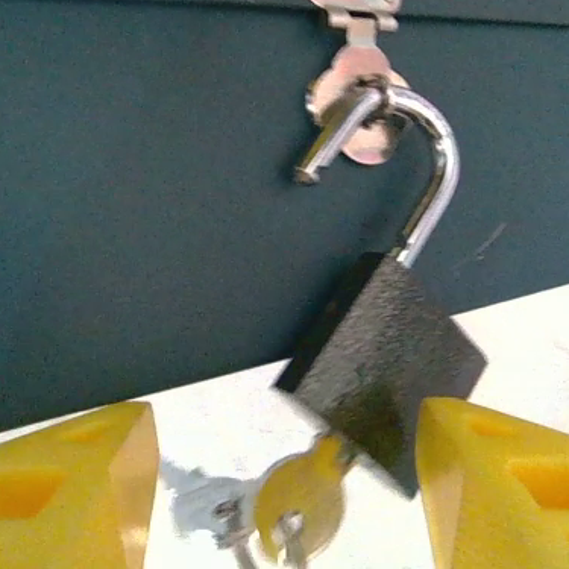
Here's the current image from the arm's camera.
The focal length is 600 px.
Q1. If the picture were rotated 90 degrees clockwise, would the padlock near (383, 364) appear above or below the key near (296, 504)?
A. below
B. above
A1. A. below

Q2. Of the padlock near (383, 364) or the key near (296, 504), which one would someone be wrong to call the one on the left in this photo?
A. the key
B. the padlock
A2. B. the padlock

